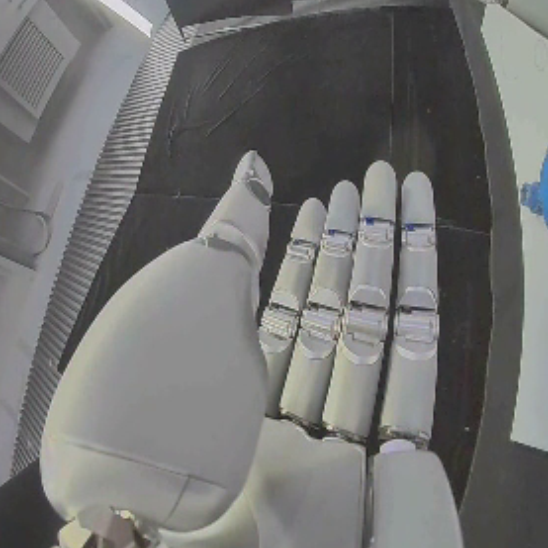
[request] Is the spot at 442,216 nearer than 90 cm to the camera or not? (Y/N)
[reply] Y.
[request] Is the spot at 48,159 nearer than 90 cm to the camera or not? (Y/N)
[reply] N.
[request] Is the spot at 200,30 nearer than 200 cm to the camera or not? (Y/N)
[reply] Y.
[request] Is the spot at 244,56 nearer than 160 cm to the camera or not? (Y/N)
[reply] Y.
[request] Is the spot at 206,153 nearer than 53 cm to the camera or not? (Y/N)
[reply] N.
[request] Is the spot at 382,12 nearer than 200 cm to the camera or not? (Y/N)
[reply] Y.
